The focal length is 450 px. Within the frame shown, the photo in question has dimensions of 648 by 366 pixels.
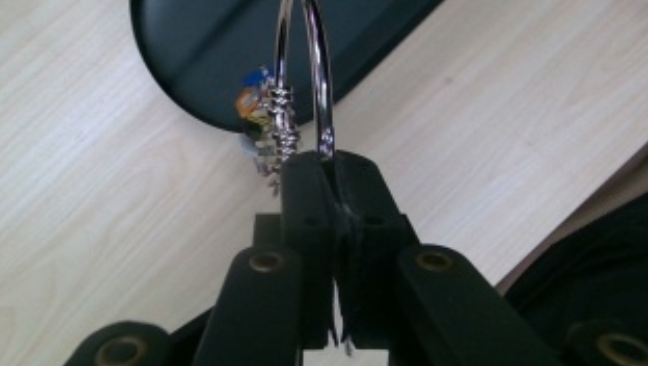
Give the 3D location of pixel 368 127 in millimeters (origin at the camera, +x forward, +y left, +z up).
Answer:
(327, -31, 40)

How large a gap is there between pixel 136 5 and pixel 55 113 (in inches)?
3.56

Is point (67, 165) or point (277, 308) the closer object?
point (277, 308)

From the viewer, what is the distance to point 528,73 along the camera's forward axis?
0.34 m

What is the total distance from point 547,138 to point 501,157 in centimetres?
3.9

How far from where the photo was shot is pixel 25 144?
0.919ft

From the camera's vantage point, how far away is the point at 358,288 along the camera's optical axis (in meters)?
0.08

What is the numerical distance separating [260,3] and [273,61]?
0.04m

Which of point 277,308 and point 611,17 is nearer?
point 277,308

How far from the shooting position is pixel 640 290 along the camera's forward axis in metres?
0.42

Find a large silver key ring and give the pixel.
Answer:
(304,67)

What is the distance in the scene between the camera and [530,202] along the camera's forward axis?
0.37 m

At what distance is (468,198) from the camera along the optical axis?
356mm

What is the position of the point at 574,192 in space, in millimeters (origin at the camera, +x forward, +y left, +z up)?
(374, -196, -7)

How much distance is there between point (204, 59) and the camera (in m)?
0.29

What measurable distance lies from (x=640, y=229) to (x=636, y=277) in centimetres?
4.4

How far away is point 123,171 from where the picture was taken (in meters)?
0.30

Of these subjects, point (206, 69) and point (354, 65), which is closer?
point (206, 69)
